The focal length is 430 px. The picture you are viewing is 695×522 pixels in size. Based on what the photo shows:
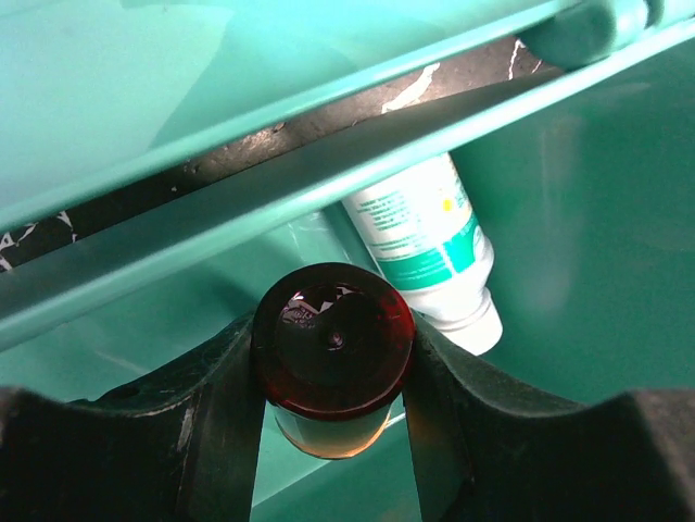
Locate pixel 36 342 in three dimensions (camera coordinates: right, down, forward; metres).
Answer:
(-0.112, 0.029, 0.155)

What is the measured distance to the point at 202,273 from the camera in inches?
6.69

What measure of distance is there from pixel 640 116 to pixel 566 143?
2.4 cm

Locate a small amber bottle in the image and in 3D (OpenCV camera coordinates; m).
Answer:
(333,327), at (-0.002, 0.018, 0.119)

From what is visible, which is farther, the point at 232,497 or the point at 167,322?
the point at 167,322

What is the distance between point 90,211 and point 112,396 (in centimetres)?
10.3

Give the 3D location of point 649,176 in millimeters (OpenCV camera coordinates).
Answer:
(79, -22, 107)

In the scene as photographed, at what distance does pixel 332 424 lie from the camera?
110mm

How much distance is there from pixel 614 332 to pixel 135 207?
0.18m

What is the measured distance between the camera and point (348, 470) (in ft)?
0.68

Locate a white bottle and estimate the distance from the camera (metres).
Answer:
[424, 233], 0.149 metres

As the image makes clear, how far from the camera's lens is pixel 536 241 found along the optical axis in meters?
0.16

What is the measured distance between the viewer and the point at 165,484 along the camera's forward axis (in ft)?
0.20

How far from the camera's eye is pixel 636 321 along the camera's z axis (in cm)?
13.4

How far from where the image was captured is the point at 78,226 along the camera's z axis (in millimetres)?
153

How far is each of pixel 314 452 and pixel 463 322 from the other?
77 millimetres

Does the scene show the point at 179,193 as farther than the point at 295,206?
Yes

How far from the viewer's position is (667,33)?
64 millimetres
